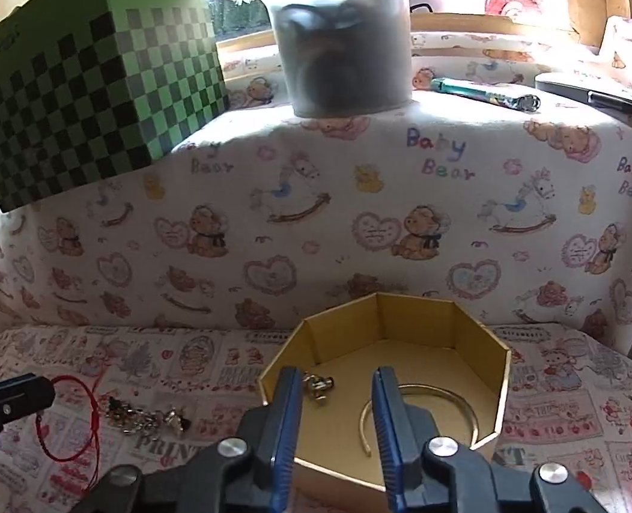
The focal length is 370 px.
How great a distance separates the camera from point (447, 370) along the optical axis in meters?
0.20

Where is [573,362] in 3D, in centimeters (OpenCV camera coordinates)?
(16.5, 6.6, 18.7)

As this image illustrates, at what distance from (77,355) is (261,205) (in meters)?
0.22

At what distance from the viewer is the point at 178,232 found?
0.756 ft

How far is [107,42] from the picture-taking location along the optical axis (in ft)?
0.47

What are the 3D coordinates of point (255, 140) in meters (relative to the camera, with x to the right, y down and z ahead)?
(-0.034, -0.064, 0.194)

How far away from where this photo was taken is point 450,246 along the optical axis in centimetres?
21.3

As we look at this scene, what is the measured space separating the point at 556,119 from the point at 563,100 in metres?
0.03

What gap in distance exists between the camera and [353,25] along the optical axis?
16.5 cm

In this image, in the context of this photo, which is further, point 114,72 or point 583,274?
point 583,274

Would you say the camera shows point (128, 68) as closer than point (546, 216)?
Yes

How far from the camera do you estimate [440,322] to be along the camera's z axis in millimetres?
211

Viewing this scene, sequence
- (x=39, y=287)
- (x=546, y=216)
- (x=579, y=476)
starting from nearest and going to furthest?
(x=579, y=476) < (x=546, y=216) < (x=39, y=287)

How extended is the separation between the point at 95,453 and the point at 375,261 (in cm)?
22.6

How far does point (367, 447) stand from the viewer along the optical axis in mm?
167

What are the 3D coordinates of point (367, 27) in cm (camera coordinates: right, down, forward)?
(2.5, -12.2, 16.6)

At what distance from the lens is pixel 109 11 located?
13.4 cm

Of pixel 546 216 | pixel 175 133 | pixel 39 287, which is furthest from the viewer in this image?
pixel 39 287

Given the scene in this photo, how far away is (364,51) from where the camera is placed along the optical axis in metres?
0.17

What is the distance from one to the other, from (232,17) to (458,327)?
34.8cm

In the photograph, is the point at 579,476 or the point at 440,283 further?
the point at 440,283

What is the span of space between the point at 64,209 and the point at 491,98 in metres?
0.30

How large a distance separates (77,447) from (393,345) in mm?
232
